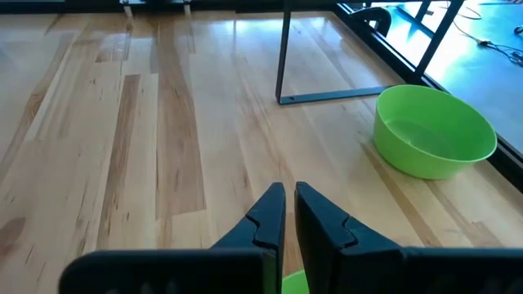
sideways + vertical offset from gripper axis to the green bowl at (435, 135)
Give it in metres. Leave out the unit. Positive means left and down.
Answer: [-0.197, 0.044]
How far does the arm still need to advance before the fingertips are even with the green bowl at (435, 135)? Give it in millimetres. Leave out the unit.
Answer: 213
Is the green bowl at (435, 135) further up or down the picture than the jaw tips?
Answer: up
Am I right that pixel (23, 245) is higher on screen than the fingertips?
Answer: no
